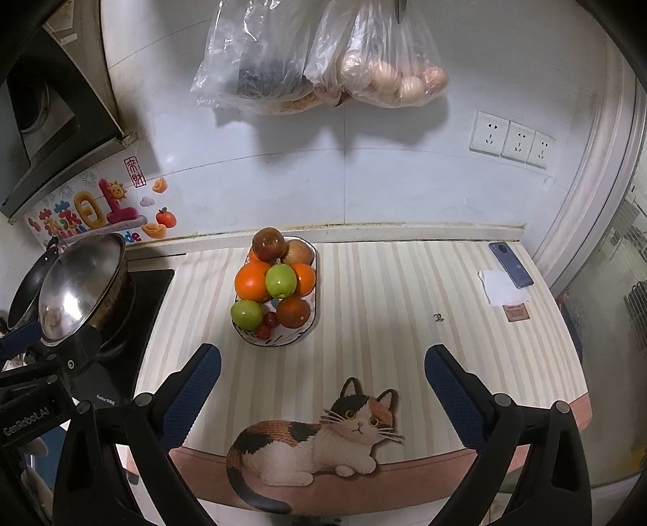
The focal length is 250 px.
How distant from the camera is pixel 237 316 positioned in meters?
0.410

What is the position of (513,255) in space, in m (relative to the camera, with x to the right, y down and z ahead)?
(0.528, -0.054, 0.540)

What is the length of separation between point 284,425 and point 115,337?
0.404m

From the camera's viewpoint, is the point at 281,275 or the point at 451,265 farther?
the point at 451,265

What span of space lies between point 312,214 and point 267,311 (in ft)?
0.770

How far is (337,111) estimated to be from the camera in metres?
0.370

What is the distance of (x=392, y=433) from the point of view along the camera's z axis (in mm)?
318

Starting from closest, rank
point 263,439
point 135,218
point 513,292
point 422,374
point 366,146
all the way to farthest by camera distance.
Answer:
point 263,439 → point 422,374 → point 366,146 → point 513,292 → point 135,218

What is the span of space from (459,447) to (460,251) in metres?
0.457

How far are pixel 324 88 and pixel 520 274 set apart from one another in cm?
61.1

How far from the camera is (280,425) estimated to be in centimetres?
33.5

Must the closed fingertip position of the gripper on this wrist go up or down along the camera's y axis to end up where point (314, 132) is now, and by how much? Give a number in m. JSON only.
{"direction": "up", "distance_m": 0.295}

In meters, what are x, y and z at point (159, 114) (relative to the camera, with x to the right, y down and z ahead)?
(-0.316, -0.308, 0.329)

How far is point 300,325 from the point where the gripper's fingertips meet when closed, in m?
0.310

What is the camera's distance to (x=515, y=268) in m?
0.509

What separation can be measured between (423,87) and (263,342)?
0.482 m

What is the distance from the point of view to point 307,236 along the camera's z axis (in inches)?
22.90

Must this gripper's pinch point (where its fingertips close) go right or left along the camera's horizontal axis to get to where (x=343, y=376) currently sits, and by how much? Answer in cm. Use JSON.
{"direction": "right", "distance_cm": 3.3}

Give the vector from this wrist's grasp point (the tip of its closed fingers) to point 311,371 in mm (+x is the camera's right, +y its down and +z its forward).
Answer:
(-20, 125, 268)

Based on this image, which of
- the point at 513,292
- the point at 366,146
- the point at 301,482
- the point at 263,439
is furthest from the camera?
the point at 513,292

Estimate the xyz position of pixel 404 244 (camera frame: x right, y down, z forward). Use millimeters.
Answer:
(201, -73, 584)

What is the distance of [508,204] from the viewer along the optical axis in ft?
1.661

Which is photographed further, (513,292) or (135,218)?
(135,218)

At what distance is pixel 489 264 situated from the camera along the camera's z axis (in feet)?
1.736

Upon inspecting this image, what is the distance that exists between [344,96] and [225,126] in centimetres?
22.9

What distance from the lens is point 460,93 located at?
1.037ft

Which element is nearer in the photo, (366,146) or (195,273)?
(366,146)
